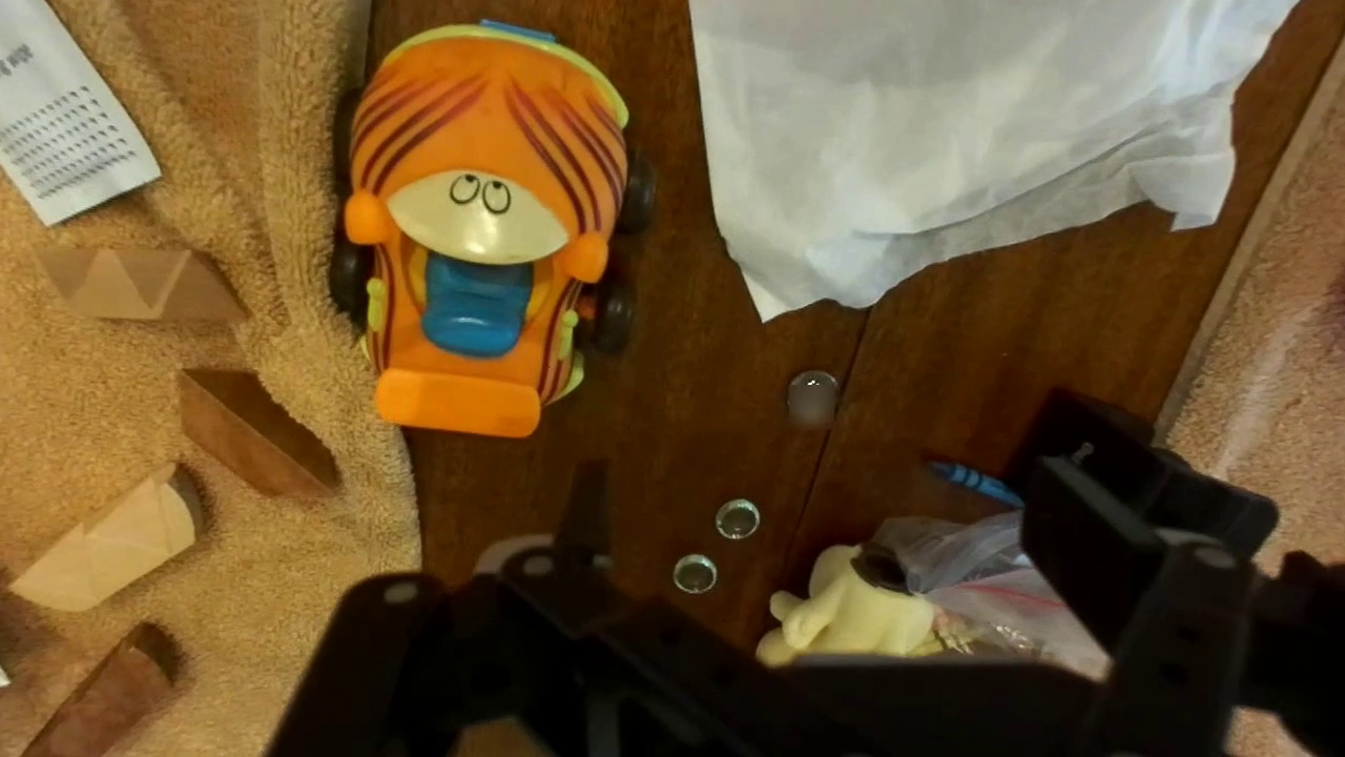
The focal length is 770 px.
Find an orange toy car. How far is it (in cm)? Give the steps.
Location: (488, 166)
Edge pixels: (343, 222), (610, 236)
Apparent size = √((610 − 343)² + (236 − 222)²) = 267 px
Physical size ≈ 7.2 cm
Depth = focal length × physical size / apparent size = 770 × 7.2 / 267 = 20.8 cm
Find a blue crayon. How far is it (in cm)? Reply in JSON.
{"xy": [950, 471], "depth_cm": 32.7}
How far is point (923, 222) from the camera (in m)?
0.274
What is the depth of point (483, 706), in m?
0.114
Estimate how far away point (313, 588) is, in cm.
31.3
